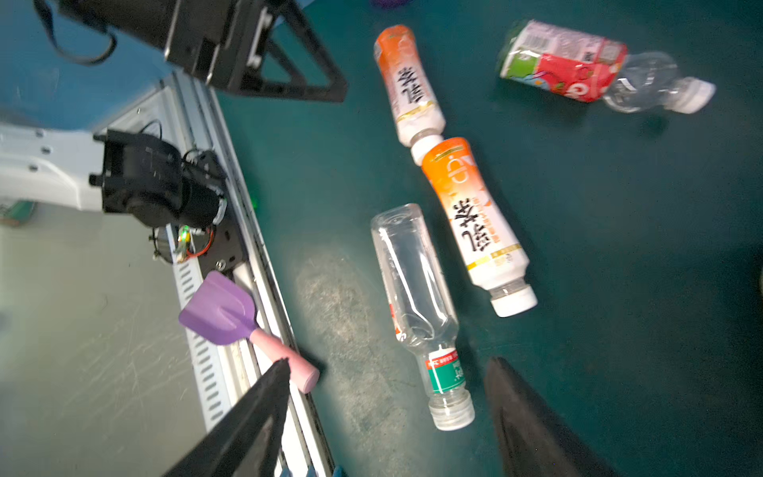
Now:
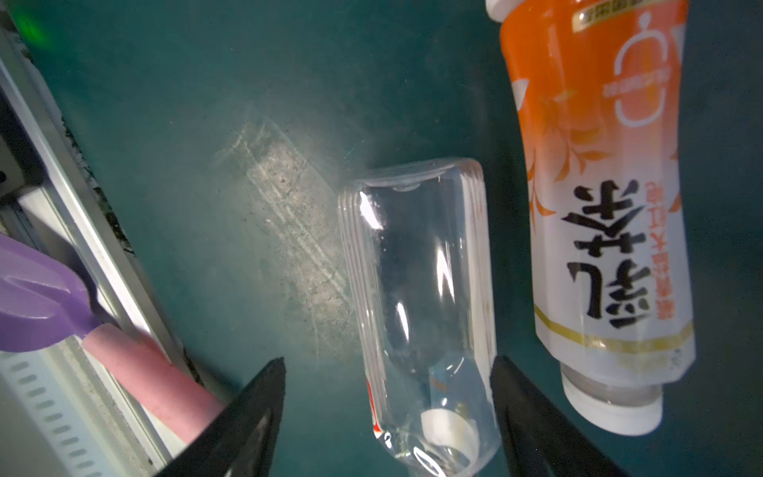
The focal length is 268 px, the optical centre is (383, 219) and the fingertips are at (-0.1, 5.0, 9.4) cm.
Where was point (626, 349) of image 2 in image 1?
[488, 259]
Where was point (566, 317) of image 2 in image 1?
[468, 257]
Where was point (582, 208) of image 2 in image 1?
[457, 212]
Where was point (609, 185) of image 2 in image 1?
[460, 201]
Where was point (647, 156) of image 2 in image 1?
[469, 190]
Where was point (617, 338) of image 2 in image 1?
[484, 256]
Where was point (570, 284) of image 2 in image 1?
[464, 241]
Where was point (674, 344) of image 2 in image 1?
[505, 252]
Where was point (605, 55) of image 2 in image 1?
[445, 166]
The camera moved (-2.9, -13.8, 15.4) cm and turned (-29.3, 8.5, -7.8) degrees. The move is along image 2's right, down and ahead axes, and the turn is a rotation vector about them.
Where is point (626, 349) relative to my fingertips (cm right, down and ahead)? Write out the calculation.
In image 1: (488, 259)
Lens distortion: small
With the camera's turn undone = (488, 259) rotated by (29.3, -8.5, 7.8) degrees = (450, 130)
Parallax in y = 130 - 349 = -219 px
Pixels from centre = 130 - 219 = -89 px
Depth = (focal length * move down - pixels from centre * move ahead) / parallax = (268 * (-13.8) - (-89) * 15.4) / (-219) = (-3698.4 - (-1370.6)) / (-219) = -2327.8 / (-219) = 10.6 cm
Right of the camera ≈ 9.6 cm
Down from the camera ≈ 4.9 cm
Offset = (right, down, depth) - fingertips = (9.6, 4.9, 10.6) - (-0.1, 5.0, 9.4) = (9.7, -0.1, 1.2) cm
Is that point where the fingertips would close? no
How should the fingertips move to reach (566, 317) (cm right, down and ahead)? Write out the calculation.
In image 1: (468, 257)
Lens distortion: small
With the camera's turn undone = (468, 257) rotated by (29.3, -8.5, 7.8) degrees = (432, 125)
Parallax in y = 125 - 317 = -192 px
Pixels from centre = 125 - 219 = -94 px
Depth = (focal length * move down - pixels from centre * move ahead) / parallax = (268 * (-13.8) - (-94) * 15.4) / (-192) = (-3698.4 - (-1447.6)) / (-192) = -2250.8 / (-192) = 11.7 cm
Right of the camera ≈ 8.0 cm
Down from the camera ≈ 4.0 cm
Offset = (right, down, depth) - fingertips = (8.0, 4.0, 11.7) - (-0.1, 5.0, 9.4) = (8.1, -1.0, 2.3) cm
Is that point where the fingertips would close? no
